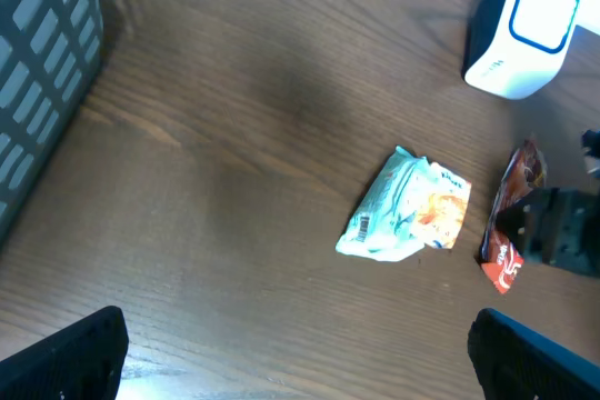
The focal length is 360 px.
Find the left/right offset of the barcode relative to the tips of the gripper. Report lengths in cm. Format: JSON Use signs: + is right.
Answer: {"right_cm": 6.4}
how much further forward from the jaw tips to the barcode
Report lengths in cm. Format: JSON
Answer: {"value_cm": 22.7}
